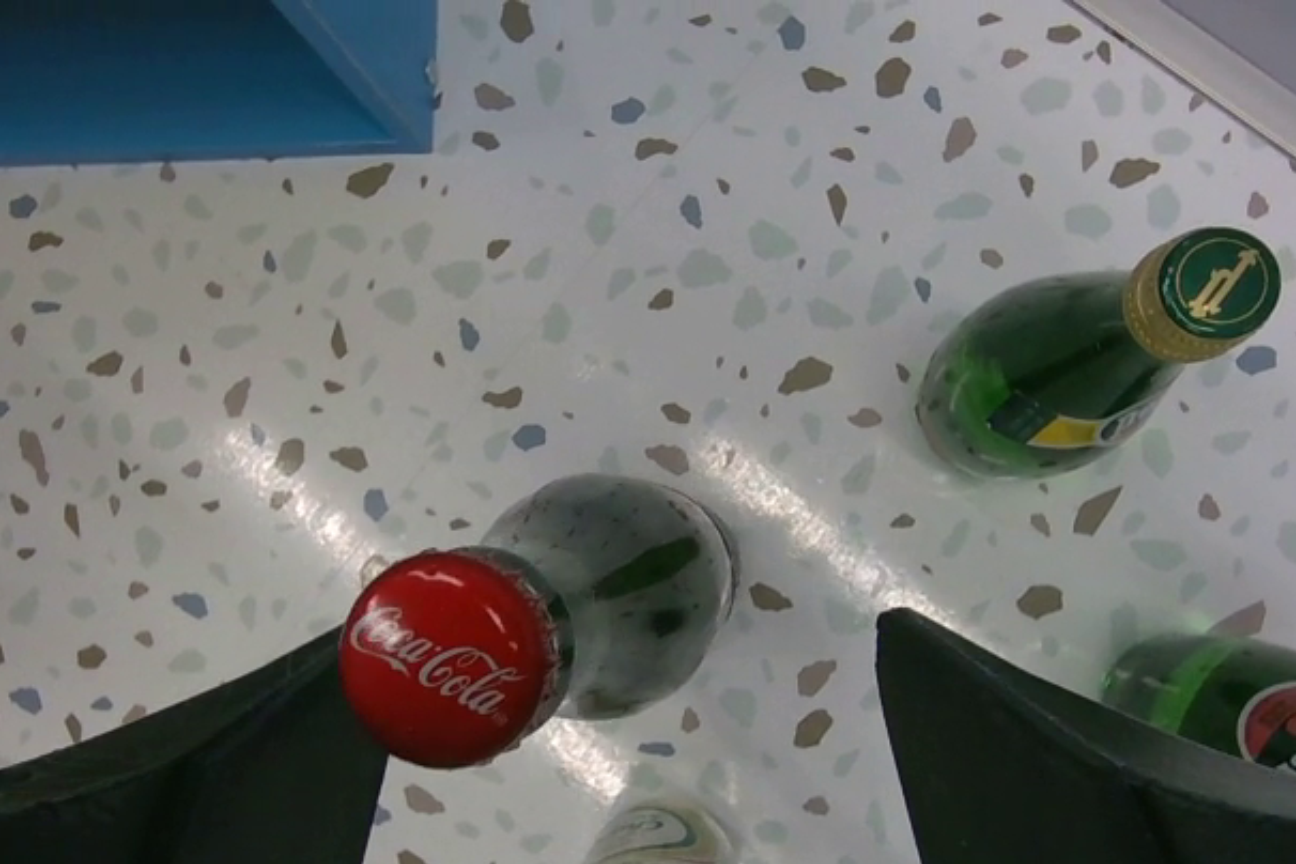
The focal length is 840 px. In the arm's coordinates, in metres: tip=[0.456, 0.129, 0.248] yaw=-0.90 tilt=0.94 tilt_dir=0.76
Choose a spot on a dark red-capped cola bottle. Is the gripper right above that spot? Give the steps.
Dark red-capped cola bottle: pixel (512, 631)
Spot straight below the gripper: (645, 623)
Offset right in the image ≈ -0.008 m
Offset up in the image ≈ 0.003 m
Image right, in the arm's axes = (cos(yaw), sin(yaw)) = (cos(-0.90), sin(-0.90)) = (0.622, -0.783)
Image up, in the arm's axes = (-sin(yaw), cos(yaw)) = (0.783, 0.622)
Move = offset right * image right + offset up * image up = -0.008 * (0.622, -0.783) + 0.003 * (0.783, 0.622) = (-0.003, 0.008) m
Goal = tip + move = (0.456, 0.129) + (-0.003, 0.008) = (0.453, 0.137) m
Distance to move = sqrt((-0.003)^2 + 0.008^2) = 0.009 m
Lined up (within 0.02 m)? 0.009 < 0.02, so yes
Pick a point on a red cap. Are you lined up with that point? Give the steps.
Red cap: pixel (450, 642)
Spot straight below the gripper: (645, 623)
Offset right in the image ≈ -0.016 m
Offset up in the image ≈ 0.001 m
Image right, in the arm's axes = (cos(yaw), sin(yaw)) = (cos(-0.90), sin(-0.90)) = (0.622, -0.783)
Image up, in the arm's axes = (-sin(yaw), cos(yaw)) = (0.783, 0.622)
Move = offset right * image right + offset up * image up = -0.016 * (0.622, -0.783) + 0.001 * (0.783, 0.622) = (-0.009, 0.013) m
Goal = tip + move = (0.456, 0.129) + (-0.009, 0.013) = (0.447, 0.142) m
Distance to move = sqrt((-0.009)^2 + 0.013^2) = 0.016 m
Lined up (within 0.02 m)? 0.016 < 0.02, so yes
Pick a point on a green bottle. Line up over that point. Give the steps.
Green bottle: pixel (1063, 364)
Spot straight below the gripper: (645, 623)
Offset right in the image ≈ 0.110 m
Offset up in the image ≈ 0.069 m
Image right, in the arm's axes = (cos(yaw), sin(yaw)) = (cos(-0.90), sin(-0.90)) = (0.622, -0.783)
Image up, in the arm's axes = (-sin(yaw), cos(yaw)) = (0.783, 0.622)
Move = offset right * image right + offset up * image up = 0.110 * (0.622, -0.783) + 0.069 * (0.783, 0.622) = (0.122, -0.043) m
Goal = tip + move = (0.456, 0.129) + (0.122, -0.043) = (0.578, 0.086) m
Distance to move = sqrt(0.122^2 + (-0.043)^2) = 0.129 m
Lined up to begin with (within 0.02 m)? 0.129 >= 0.02, so no
